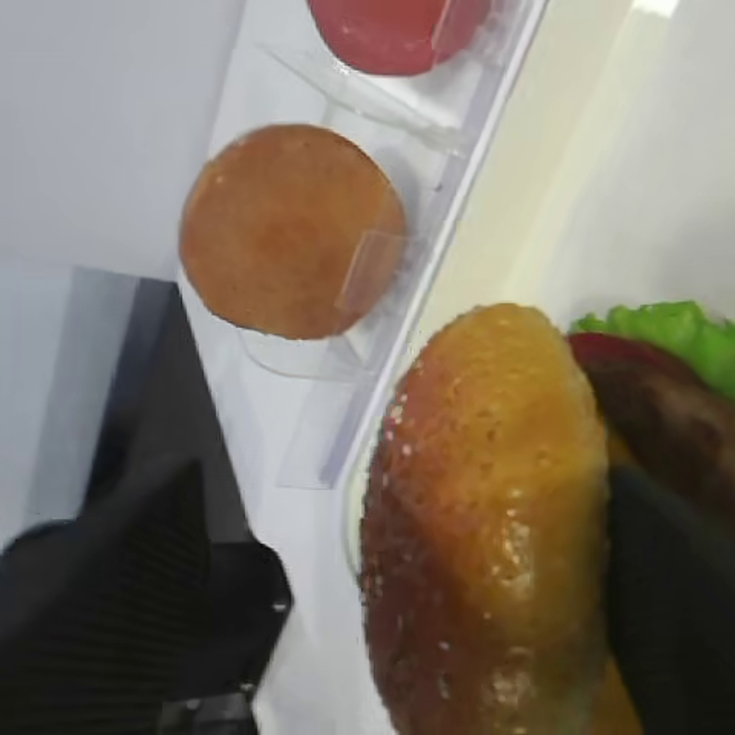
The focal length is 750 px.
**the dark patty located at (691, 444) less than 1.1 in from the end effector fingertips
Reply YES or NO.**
NO

